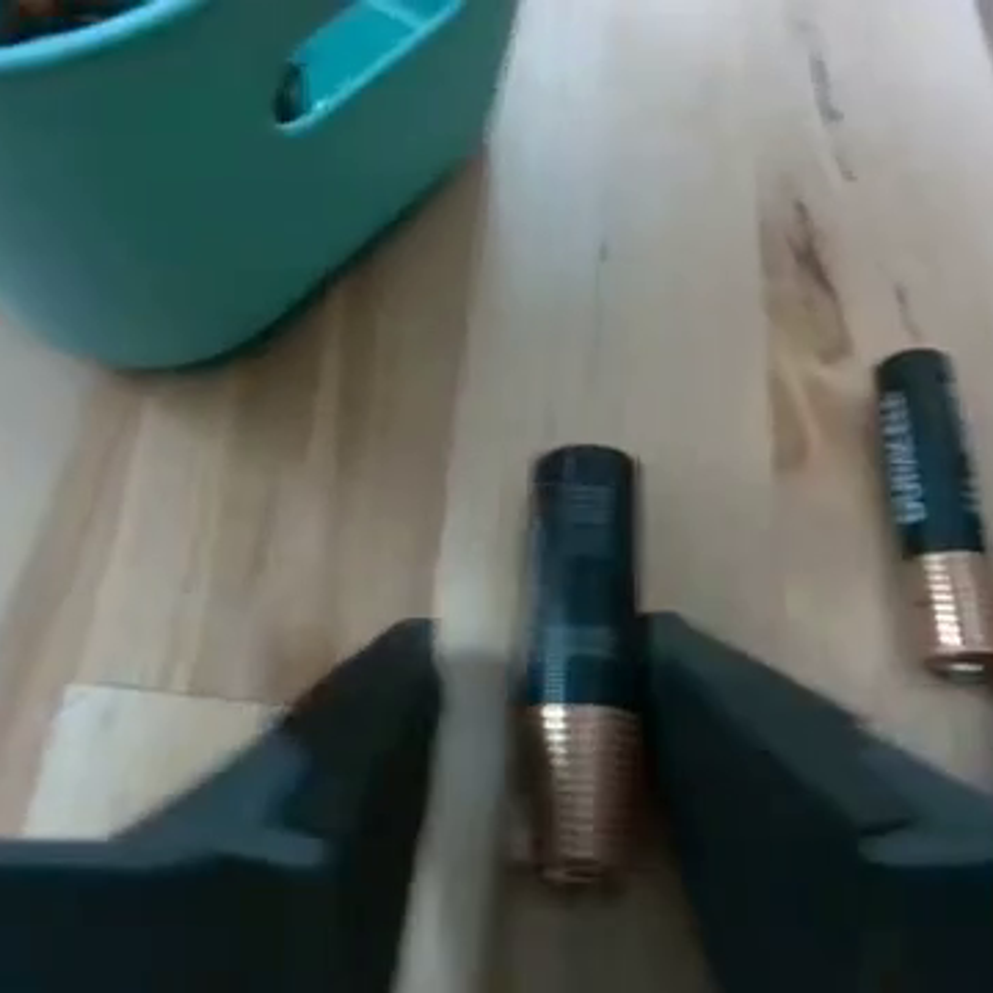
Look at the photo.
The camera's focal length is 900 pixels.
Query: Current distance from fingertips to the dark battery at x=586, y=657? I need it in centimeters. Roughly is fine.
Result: 3
